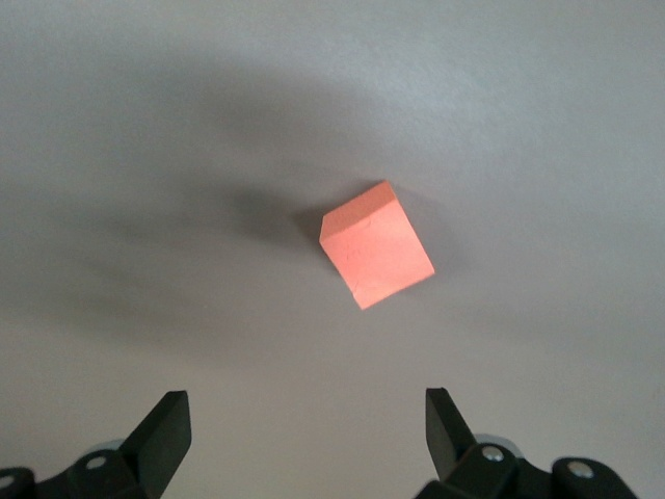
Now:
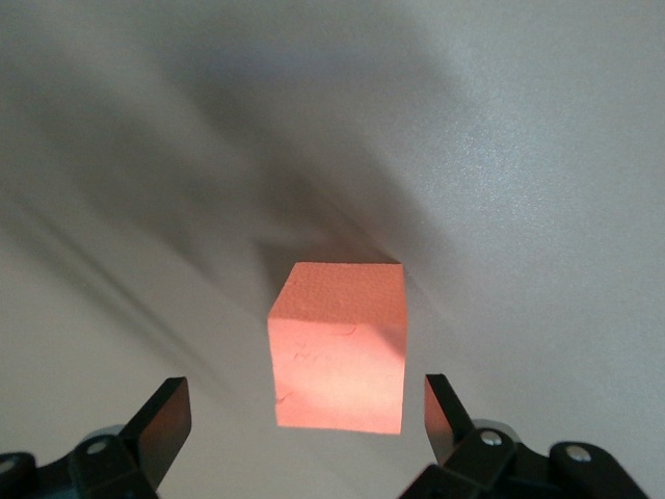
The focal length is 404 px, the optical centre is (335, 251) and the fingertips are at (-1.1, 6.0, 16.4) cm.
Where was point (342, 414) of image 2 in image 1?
[394, 278]
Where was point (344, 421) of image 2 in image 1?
[398, 282]
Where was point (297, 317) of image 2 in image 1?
[336, 232]
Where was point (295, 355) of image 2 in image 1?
[347, 255]
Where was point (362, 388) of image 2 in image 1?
[395, 254]
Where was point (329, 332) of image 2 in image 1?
[357, 230]
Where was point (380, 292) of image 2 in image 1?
[377, 196]
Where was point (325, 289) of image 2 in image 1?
[345, 214]
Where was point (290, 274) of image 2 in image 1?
[322, 222]
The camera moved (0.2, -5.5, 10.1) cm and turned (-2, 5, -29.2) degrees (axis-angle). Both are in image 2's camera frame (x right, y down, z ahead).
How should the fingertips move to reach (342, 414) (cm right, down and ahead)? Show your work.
In image 1: (394, 278)
Lens distortion: small
With the camera's turn undone = (394, 278) rotated by (2, -5, 29.2) degrees = (343, 281)
Parallax in y = 281 - 414 = -133 px
Pixels from centre = 281 - 251 = 30 px
Depth = (focal length * move down - pixels from centre * move ahead) / parallax = (404 * (-5.5) - 30 * 10.1) / (-133) = (-2222 - 303) / (-133) = -2525 / (-133) = 19.0 cm
Right of the camera = (x - centre x) * depth / focal length = (342 - 335) * 19.0 / 404 = 0.3 cm
Down from the camera = (y - centre y) * depth / focal length = (414 - 251) * 19.0 / 404 = 7.7 cm
Offset = (right, down, depth) - fingertips = (0.3, 7.7, 19.0) - (-1.1, 6.0, 16.4) = (1.4, 1.7, 2.6) cm
Between the fingers? no
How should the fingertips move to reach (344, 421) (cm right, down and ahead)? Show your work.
In image 1: (398, 282)
Lens distortion: small
With the camera's turn undone = (398, 282) rotated by (2, -5, 29.2) degrees = (344, 286)
Parallax in y = 286 - 421 = -135 px
Pixels from centre = 286 - 251 = 35 px
Depth = (focal length * move down - pixels from centre * move ahead) / parallax = (404 * (-5.5) - 35 * 10.1) / (-135) = (-2222 - 353.5) / (-135) = -2575.5 / (-135) = 19.1 cm
Right of the camera = (x - centre x) * depth / focal length = (344 - 335) * 19.1 / 404 = 0.4 cm
Down from the camera = (y - centre y) * depth / focal length = (421 - 251) * 19.1 / 404 = 8.0 cm
Offset = (right, down, depth) - fingertips = (0.4, 8.0, 19.1) - (-1.1, 6.0, 16.4) = (1.5, 2.0, 2.7) cm
Between the fingers? no
